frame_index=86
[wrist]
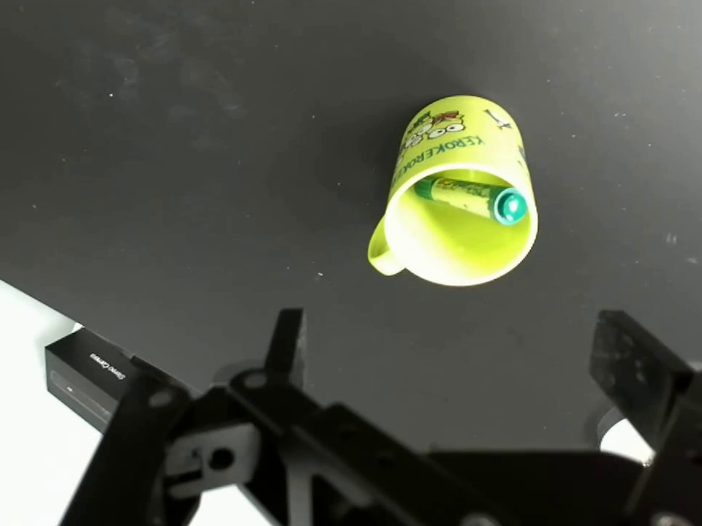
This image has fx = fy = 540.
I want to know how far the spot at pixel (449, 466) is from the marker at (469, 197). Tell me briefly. Best guess: 9 inches.
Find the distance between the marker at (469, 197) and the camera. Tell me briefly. That's 12 inches.
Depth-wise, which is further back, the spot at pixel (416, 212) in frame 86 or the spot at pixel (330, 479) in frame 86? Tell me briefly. The spot at pixel (416, 212) in frame 86 is the more distant one.
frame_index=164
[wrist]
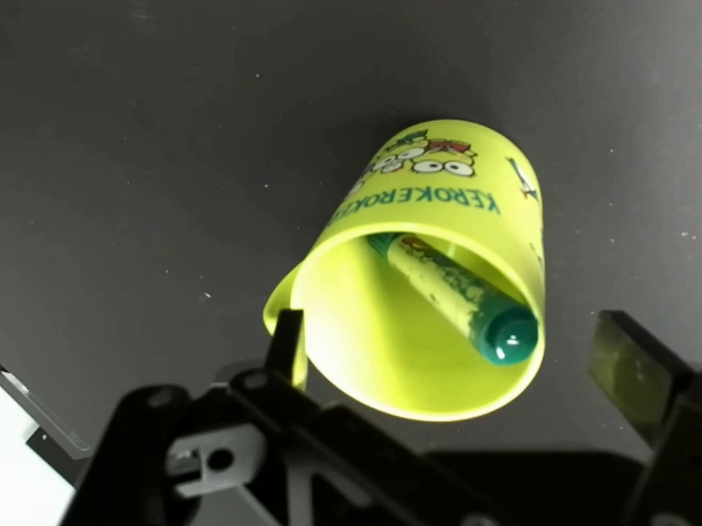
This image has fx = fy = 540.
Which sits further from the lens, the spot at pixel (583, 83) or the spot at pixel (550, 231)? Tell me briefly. The more distant is the spot at pixel (550, 231).
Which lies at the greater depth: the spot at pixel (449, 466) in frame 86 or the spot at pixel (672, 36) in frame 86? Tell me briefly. The spot at pixel (672, 36) in frame 86 lies farther out.
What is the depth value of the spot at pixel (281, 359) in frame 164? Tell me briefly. About 5 inches from the camera.
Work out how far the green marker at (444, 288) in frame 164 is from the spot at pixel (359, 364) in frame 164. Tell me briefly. Straight line: 2 inches.
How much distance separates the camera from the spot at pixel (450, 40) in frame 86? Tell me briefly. 13 inches or so.
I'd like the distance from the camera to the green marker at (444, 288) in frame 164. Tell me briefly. 7 inches, roughly.
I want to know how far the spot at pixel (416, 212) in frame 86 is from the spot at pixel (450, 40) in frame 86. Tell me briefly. Looks like 4 inches.
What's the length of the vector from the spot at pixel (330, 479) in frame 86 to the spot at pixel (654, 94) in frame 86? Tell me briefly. Roughly 14 inches.
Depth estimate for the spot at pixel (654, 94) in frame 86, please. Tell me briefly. It's about 13 inches away.
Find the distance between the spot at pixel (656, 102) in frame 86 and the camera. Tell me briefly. About 13 inches from the camera.
